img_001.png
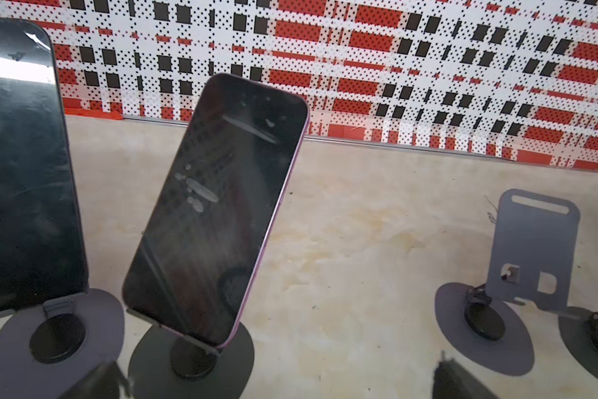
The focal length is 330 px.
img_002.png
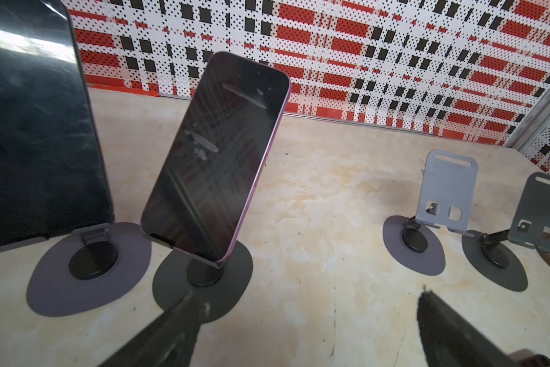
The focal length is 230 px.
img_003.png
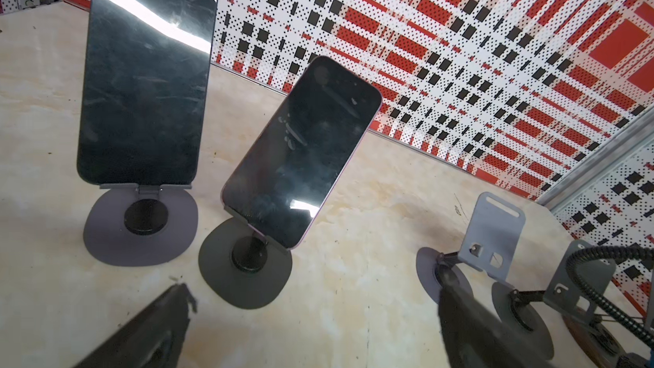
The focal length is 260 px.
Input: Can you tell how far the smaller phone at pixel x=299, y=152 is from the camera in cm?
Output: roughly 21.3 cm
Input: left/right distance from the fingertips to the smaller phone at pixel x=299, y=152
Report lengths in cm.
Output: left by 0.9 cm
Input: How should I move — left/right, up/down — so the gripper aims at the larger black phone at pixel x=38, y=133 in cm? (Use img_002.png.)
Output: left by 17.2 cm and up by 4.4 cm
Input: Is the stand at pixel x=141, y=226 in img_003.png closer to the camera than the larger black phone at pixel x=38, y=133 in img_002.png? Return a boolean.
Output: false
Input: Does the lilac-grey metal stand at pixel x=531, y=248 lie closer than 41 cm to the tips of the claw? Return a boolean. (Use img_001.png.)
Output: true
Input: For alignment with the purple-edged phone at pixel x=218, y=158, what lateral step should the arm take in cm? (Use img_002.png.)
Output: left by 6.7 cm
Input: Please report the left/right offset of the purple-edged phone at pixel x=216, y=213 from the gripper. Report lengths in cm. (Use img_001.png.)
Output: left by 3.3 cm
